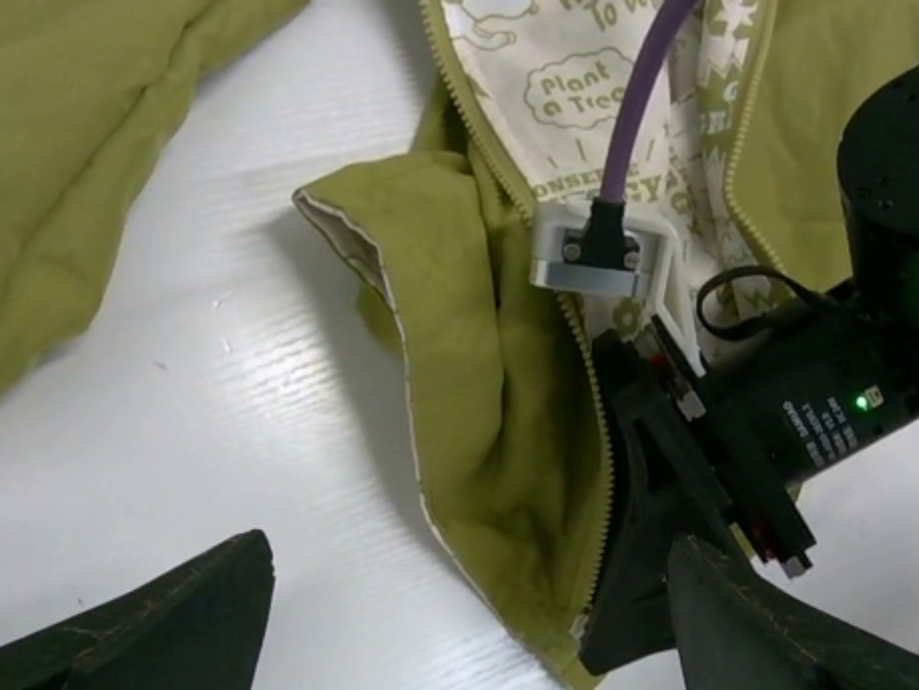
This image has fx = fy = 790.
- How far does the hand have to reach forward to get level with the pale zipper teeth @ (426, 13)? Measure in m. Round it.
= 0.26
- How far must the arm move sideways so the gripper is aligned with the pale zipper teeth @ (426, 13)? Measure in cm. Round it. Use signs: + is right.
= -2
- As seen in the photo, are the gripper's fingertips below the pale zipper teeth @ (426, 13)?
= yes
